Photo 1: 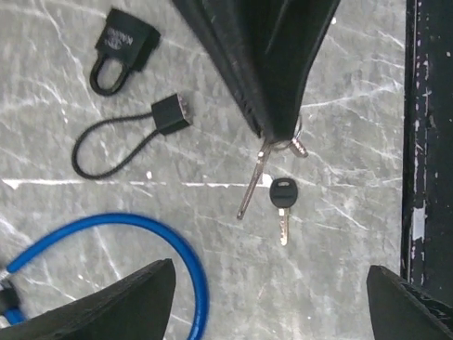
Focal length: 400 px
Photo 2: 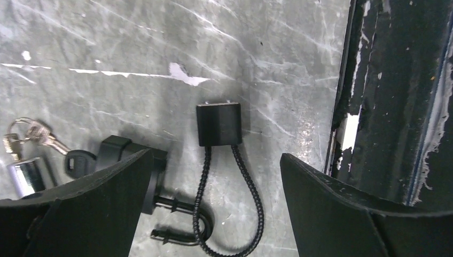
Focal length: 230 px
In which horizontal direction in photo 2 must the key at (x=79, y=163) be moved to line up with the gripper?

right

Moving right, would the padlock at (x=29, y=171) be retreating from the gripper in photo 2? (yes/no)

No.

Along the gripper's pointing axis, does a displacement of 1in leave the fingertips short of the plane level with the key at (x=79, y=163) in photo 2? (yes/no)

No.

